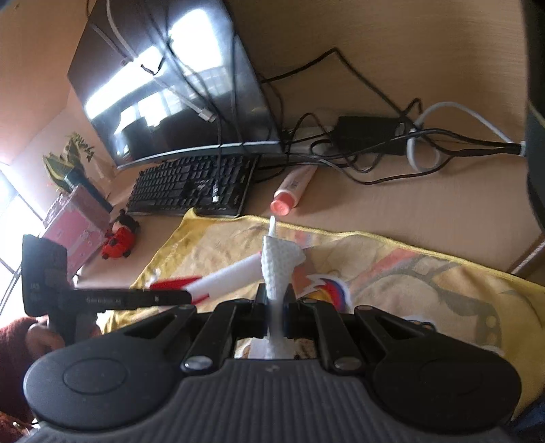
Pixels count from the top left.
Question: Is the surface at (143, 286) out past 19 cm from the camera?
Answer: yep

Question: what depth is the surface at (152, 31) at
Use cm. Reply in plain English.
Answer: The surface at (152, 31) is at a depth of 28.0 cm.

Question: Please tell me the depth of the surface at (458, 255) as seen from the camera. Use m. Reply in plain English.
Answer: The range from the camera to the surface at (458, 255) is 0.205 m.

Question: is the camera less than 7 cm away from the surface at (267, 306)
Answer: nope

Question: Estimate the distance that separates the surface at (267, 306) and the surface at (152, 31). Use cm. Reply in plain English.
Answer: Between the surface at (267, 306) and the surface at (152, 31), the distance is 42.9 cm.

